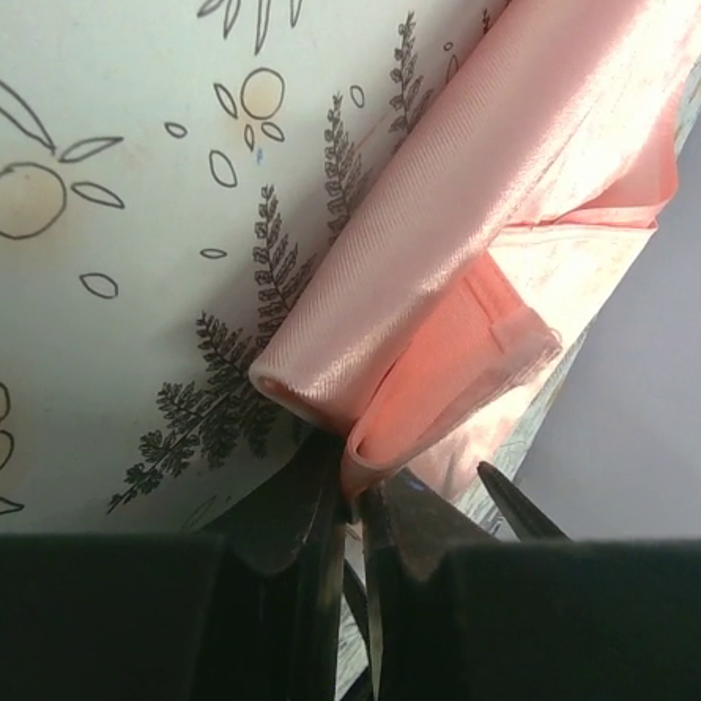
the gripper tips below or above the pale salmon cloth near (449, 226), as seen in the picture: Below
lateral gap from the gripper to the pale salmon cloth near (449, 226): Right 1.8 cm
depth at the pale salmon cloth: 11.0 cm
